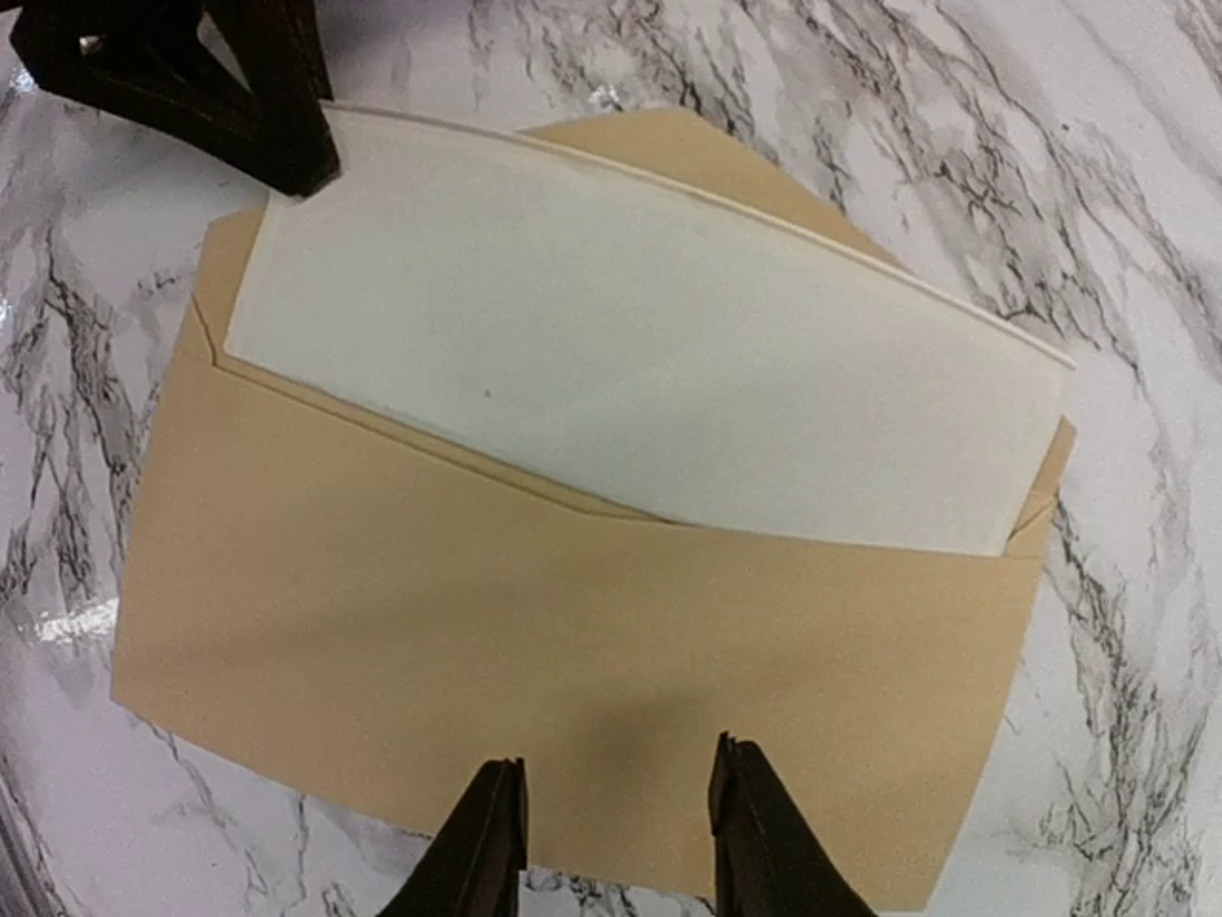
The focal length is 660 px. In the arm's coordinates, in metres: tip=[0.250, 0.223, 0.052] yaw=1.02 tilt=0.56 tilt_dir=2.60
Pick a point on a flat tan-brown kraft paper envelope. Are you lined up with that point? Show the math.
Flat tan-brown kraft paper envelope: at (571, 669)
Going straight down, the gripper lands at: (602, 720)
Error right in the picture ≈ -0.007 m
Error up in the picture ≈ 0.011 m
Picture right, in the arm's axes = (cos(yaw), sin(yaw)) = (cos(1.02), sin(1.02)) = (0.523, 0.852)
Picture up, in the arm's axes = (-sin(yaw), cos(yaw)) = (-0.852, 0.523)
Move = error right × picture right + error up × picture up = -0.007 × (0.523, 0.852) + 0.011 × (-0.852, 0.523) = (-0.013, 0.000) m
Target = tip + move = (0.250, 0.223) + (-0.013, 0.000) = (0.237, 0.223) m
Distance to move = √((-0.013)² + 0.000²) = 0.013 m
Lined up (within 0.02 m)? 0.013 < 0.02, so yes
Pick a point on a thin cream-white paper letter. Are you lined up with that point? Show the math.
Thin cream-white paper letter: at (631, 363)
Going straight down, the gripper lands at: (602, 720)
Error right in the picture ≈ 0.007 m
Error up in the picture ≈ 0.073 m
Picture right, in the arm's axes = (cos(yaw), sin(yaw)) = (cos(1.02), sin(1.02)) = (0.523, 0.852)
Picture up, in the arm's axes = (-sin(yaw), cos(yaw)) = (-0.852, 0.523)
Move = error right × picture right + error up × picture up = 0.007 × (0.523, 0.852) + 0.073 × (-0.852, 0.523) = (-0.059, 0.044) m
Target = tip + move = (0.250, 0.223) + (-0.059, 0.044) = (0.191, 0.267) m
Distance to move = √((-0.059)² + 0.044²) = 0.074 m
Lined up (within 0.02 m)? 0.074 ≥ 0.02, so no
